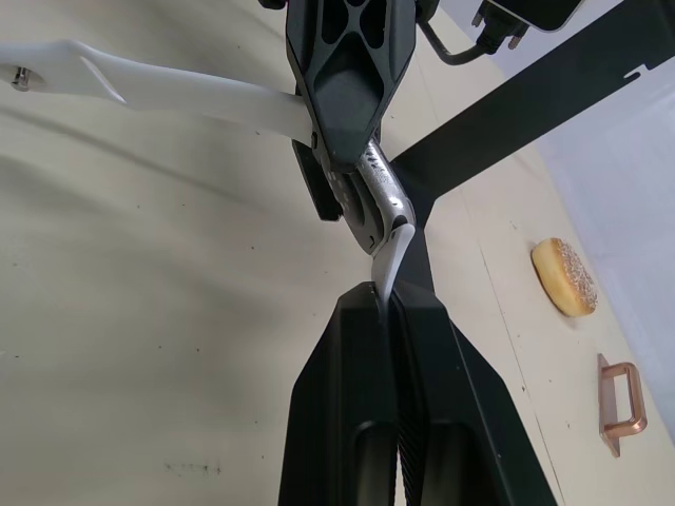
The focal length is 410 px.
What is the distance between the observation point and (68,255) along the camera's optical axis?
0.13 meters

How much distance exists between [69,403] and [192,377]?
3.7cm

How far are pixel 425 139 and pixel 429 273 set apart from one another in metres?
0.09

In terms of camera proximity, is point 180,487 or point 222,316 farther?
point 222,316

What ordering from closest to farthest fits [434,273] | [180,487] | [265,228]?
[180,487]
[265,228]
[434,273]

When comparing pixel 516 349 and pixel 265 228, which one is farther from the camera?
pixel 516 349

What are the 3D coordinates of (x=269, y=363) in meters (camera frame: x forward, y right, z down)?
(0.162, -0.026, 0.044)

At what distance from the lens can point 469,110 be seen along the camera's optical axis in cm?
24.1

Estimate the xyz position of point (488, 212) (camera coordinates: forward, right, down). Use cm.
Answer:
(42.1, 15.7, -4.0)

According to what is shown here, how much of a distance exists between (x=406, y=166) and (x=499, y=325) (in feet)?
0.48

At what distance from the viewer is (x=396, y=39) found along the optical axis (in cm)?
9.2

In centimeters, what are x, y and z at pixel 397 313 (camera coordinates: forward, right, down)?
(7.6, 1.1, 1.1)

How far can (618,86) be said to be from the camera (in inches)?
8.23

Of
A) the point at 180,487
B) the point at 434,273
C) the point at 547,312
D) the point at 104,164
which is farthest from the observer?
the point at 547,312

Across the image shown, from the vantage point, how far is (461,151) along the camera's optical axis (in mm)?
263

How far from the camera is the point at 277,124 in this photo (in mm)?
94

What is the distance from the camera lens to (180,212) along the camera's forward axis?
165mm

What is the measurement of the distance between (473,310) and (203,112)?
0.26 meters

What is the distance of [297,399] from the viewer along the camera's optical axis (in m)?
0.07

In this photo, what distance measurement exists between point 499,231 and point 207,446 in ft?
1.19

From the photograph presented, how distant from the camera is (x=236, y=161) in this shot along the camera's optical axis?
19.9 centimetres

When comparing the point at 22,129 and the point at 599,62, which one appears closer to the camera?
the point at 22,129
